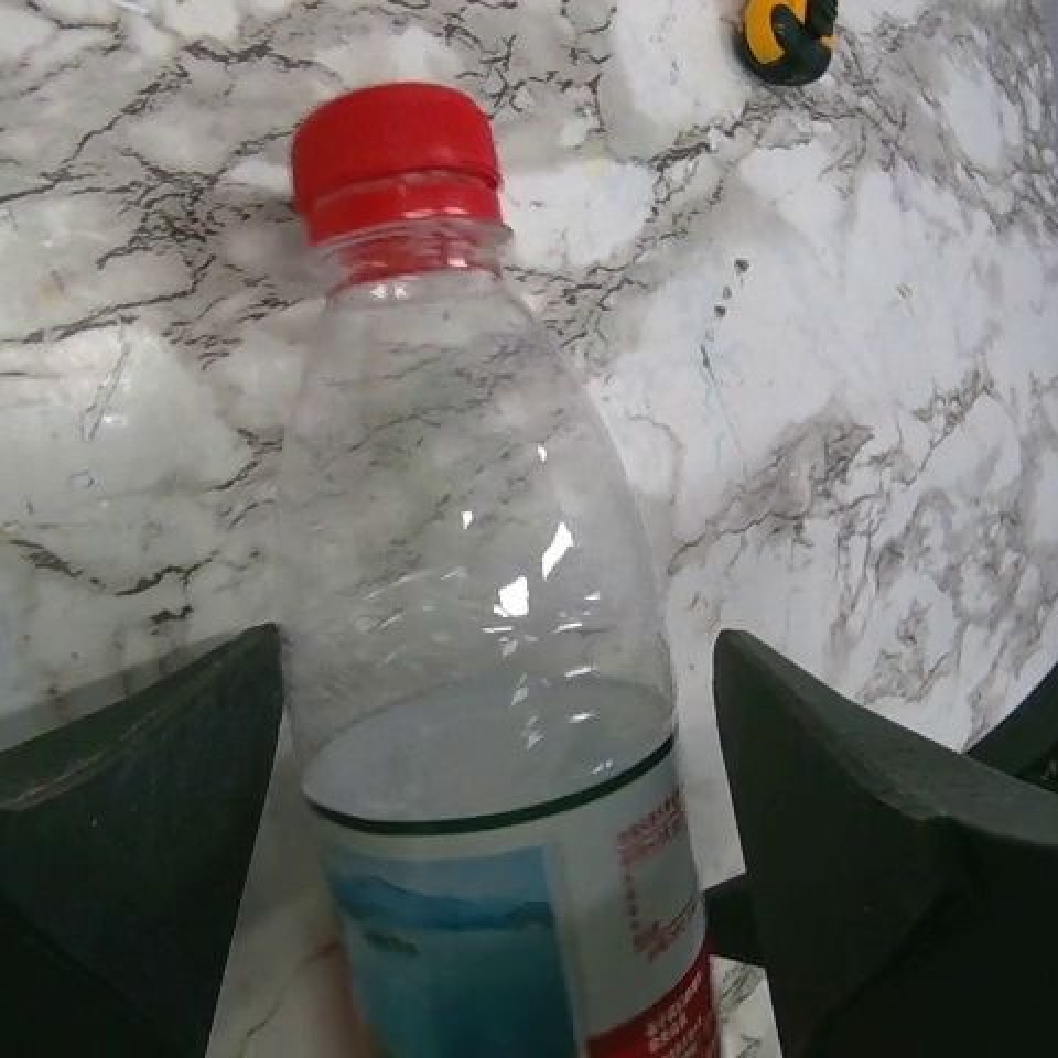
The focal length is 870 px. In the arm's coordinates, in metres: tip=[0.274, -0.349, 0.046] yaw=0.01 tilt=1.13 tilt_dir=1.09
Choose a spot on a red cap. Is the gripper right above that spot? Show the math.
Red cap: at (424, 133)
Spot straight below the gripper: (387, 640)
Gap right in the picture ≈ -0.026 m, after correcting for the viewing angle (in raw pixels, the point is right of the landing spot)
Gap up in the picture ≈ 0.076 m
Picture right, in the arm's axes = (cos(yaw), sin(yaw)) = (cos(0.01), sin(0.01)) = (1.000, 0.010)
Picture up, in the arm's axes = (-sin(yaw), cos(yaw)) = (-0.010, 1.000)
Move = gap right × picture right + gap up × picture up = -0.026 × (1.000, 0.010) + 0.076 × (-0.010, 1.000) = (-0.027, 0.076) m
Goal = tip + move = (0.274, -0.349) + (-0.027, 0.076) = (0.247, -0.273) m
Distance to move = √((-0.027)² + 0.076²) = 0.081 m
Lined up (within 0.02 m)? 0.081 ≥ 0.02, so no
